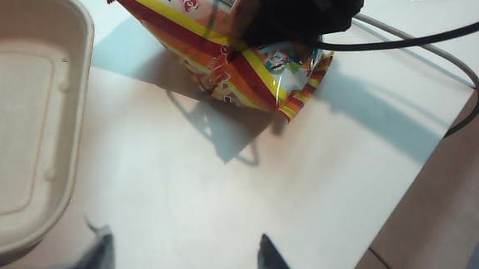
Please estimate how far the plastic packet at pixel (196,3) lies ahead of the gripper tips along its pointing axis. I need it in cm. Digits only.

19.3

